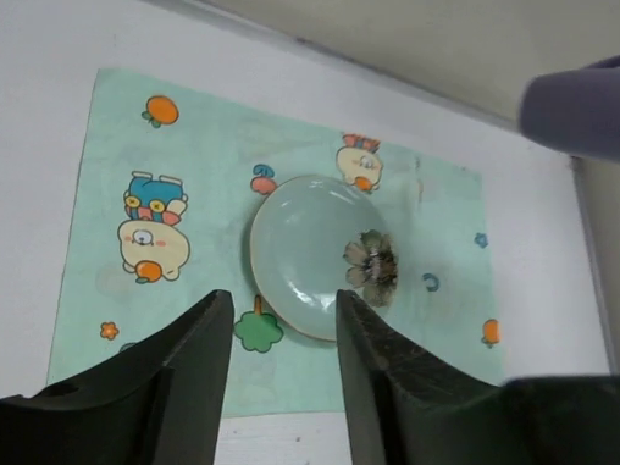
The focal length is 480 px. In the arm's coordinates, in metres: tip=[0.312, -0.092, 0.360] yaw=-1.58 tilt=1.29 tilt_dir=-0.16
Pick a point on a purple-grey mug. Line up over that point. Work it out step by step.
Purple-grey mug: at (587, 111)
Spot straight below the gripper: (125, 382)
Offset right in the picture: about 0.327 m
Offset up in the picture: about 0.220 m
Picture right, in the arm's axes = (cos(yaw), sin(yaw)) = (cos(-1.58), sin(-1.58)) = (-0.009, -1.000)
Picture up, in the arm's axes = (-sin(yaw), cos(yaw)) = (1.000, -0.009)
Move = offset right * picture right + offset up * picture up = 0.327 * (-0.009, -1.000) + 0.220 * (1.000, -0.009) = (0.217, -0.329) m
Goal = tip + move = (0.312, -0.092) + (0.217, -0.329) = (0.529, -0.421) m
Distance to move = sqrt(0.217^2 + (-0.329)^2) = 0.394 m
Already lined up (within 0.02 m)? 0.394 >= 0.02, so no
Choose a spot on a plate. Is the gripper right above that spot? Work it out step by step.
Plate: at (319, 236)
Spot straight below the gripper: (125, 382)
Offset right in the picture: about 0.203 m
Offset up in the picture: about 0.178 m
Picture right, in the arm's axes = (cos(yaw), sin(yaw)) = (cos(-1.58), sin(-1.58)) = (-0.009, -1.000)
Picture up, in the arm's axes = (-sin(yaw), cos(yaw)) = (1.000, -0.009)
Move = offset right * picture right + offset up * picture up = 0.203 * (-0.009, -1.000) + 0.178 * (1.000, -0.009) = (0.176, -0.205) m
Goal = tip + move = (0.312, -0.092) + (0.176, -0.205) = (0.488, -0.297) m
Distance to move = sqrt(0.176^2 + (-0.205)^2) = 0.270 m
Lined up (within 0.02 m)? 0.270 >= 0.02, so no
